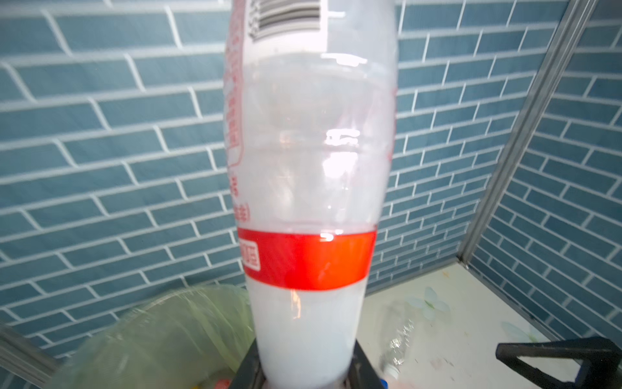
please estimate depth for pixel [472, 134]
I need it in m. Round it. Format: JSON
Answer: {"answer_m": 0.55}
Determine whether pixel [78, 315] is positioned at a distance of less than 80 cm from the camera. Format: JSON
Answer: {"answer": true}
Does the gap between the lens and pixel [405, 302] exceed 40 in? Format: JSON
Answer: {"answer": false}
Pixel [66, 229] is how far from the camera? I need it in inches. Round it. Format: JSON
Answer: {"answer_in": 14}
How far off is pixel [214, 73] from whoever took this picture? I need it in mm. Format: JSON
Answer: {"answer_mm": 317}
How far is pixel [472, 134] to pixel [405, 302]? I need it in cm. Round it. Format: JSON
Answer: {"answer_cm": 47}
